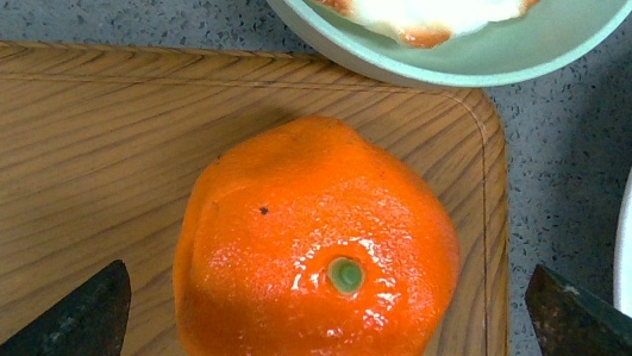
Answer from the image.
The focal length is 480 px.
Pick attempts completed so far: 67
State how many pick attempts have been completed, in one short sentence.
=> 67 pick attempts have been completed.
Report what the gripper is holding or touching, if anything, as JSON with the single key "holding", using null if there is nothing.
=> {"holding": null}
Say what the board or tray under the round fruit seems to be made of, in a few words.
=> Wood, or a wood-look material
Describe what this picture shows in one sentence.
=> A shiny orange citrus fruit with a green stem spot sits on a brown wood-grain board or tray on a speckled grey surface, with part of a pale green dish holding something white and browned at the top and the dark gripper tips at the lower edges.
